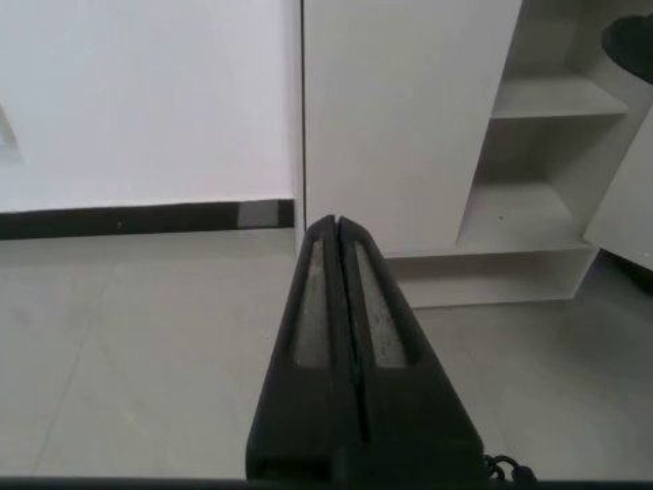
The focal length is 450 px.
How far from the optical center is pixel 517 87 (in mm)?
609

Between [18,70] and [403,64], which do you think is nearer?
[403,64]

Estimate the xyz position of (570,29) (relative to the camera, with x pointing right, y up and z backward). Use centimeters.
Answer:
(34.1, 30.3, -64.3)

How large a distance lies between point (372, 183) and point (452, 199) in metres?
0.108

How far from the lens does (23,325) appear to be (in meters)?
0.628

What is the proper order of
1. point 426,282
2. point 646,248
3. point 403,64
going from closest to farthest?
point 403,64
point 646,248
point 426,282

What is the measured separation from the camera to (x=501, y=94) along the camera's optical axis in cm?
59.5

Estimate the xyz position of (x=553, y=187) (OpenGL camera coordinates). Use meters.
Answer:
(0.349, 0.090, -0.710)

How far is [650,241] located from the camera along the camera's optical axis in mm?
569

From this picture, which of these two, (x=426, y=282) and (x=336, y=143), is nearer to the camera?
(x=336, y=143)

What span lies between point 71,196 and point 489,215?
0.675 meters

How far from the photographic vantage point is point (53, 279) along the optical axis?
0.693 meters

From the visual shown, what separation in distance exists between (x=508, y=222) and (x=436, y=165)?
20.1 centimetres

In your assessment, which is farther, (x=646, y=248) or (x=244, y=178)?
(x=244, y=178)

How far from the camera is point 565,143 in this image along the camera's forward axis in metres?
0.674

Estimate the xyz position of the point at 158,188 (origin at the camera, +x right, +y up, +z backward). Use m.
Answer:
(-0.287, 0.096, -0.737)

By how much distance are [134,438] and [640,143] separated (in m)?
0.692

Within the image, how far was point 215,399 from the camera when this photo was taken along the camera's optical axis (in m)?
0.562

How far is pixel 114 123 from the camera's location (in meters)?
0.664

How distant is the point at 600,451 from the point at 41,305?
2.601 ft

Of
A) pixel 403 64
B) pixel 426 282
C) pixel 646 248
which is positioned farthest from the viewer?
pixel 426 282

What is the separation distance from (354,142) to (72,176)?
0.497 meters

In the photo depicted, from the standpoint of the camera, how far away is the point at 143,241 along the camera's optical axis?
2.496ft
